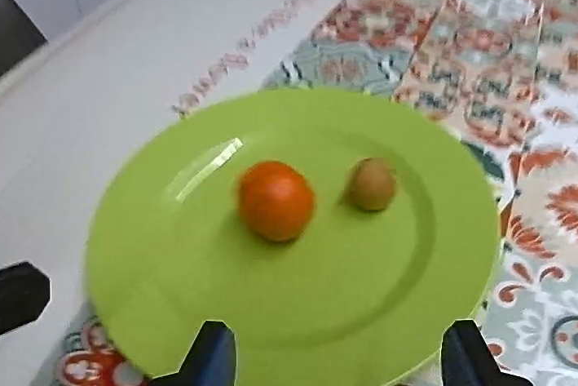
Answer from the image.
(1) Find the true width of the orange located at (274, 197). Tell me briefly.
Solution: The orange located at (274, 197): about 4cm.
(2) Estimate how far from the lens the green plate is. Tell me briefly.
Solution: Somewhere near 23cm.
